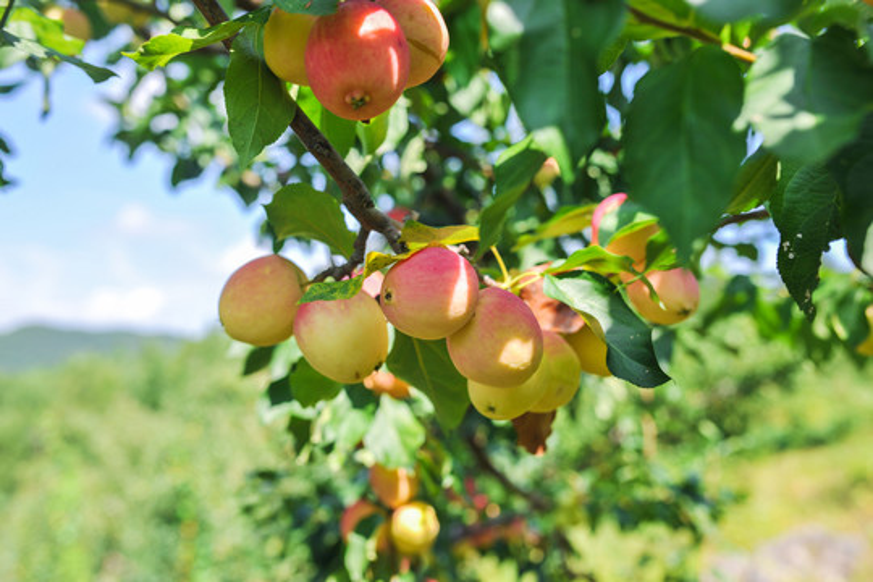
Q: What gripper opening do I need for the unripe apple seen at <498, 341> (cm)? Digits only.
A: 4.4
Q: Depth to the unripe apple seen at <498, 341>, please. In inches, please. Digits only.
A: 15.0
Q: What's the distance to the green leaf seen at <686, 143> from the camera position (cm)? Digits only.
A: 26.7
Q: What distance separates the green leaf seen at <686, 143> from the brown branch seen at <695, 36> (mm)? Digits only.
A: 85
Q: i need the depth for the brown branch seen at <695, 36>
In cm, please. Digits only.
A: 32.7
